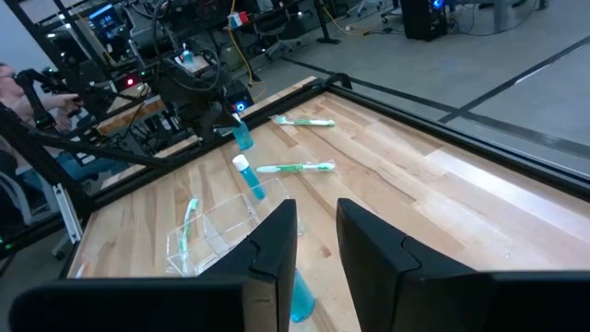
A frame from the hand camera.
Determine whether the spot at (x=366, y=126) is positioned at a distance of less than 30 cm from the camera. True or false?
false
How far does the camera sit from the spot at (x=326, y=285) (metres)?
0.367 m
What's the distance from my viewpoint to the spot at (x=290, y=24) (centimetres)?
473.6 cm
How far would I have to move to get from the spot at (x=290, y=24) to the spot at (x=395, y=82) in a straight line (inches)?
104.3 in
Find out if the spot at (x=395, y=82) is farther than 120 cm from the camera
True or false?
true
